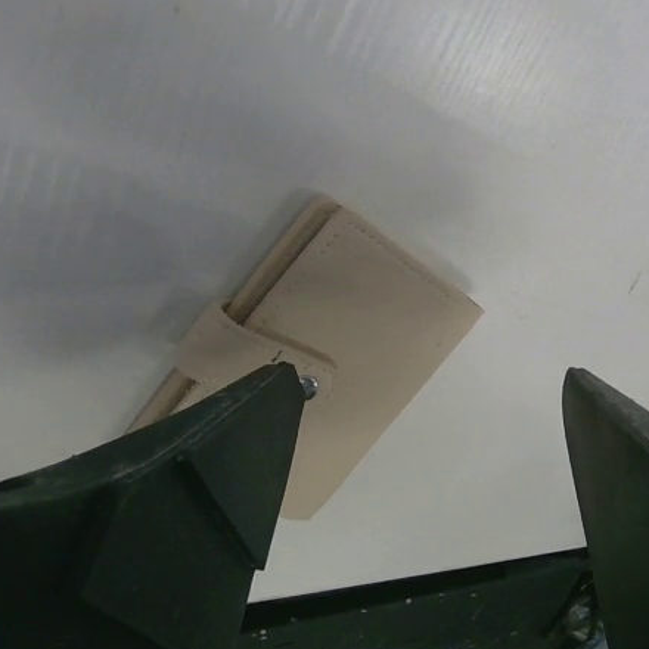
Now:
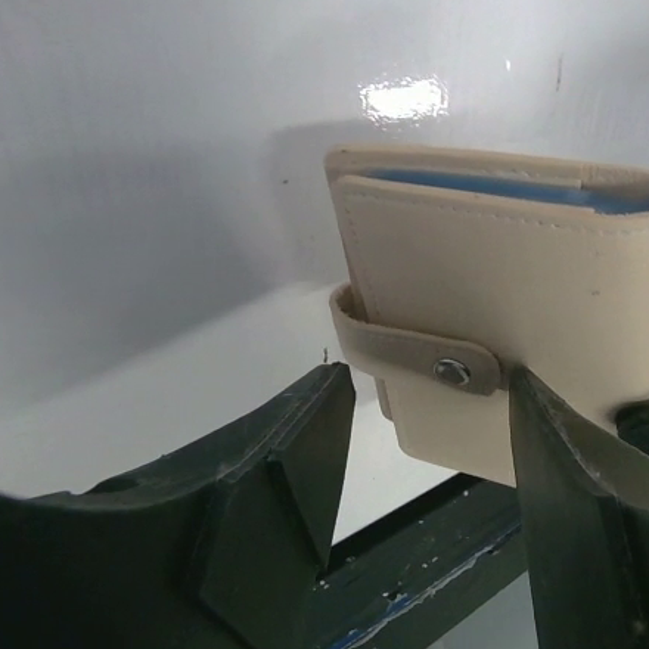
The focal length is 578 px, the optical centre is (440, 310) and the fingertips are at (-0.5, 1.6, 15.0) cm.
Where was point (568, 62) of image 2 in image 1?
[643, 279]
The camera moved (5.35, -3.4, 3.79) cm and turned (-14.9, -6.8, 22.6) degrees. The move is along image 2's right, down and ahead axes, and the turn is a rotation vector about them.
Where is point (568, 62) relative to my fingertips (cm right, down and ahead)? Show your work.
In image 1: (643, 279)
Lens distortion: small
Without the rotation = (643, 279) rotated by (14.9, 6.8, -22.6) degrees = (677, 19)
Shift in x = 677 - 568 = 109 px
Pixels from centre = 677 - 440 = 237 px
Depth = (focal length * move right - pixels from centre * move ahead) / shift = (578 * 5.35 - 237 * 3.79) / 109 = (3092.3 - 898.23) / 109 = 2194.07 / 109 = 20.1 cm
Right of the camera = (x - centre x) * depth / focal length = (568 - 440) * 20.1 / 578 = 4.5 cm
Down from the camera = (y - centre y) * depth / focal length = (62 - 310) * 20.1 / 578 = -8.6 cm
Offset = (right, down, depth) - fingertips = (4.5, -8.6, 20.1) - (-0.5, 1.6, 15.0) = (5.0, -10.2, 5.1) cm
Between the fingers? no
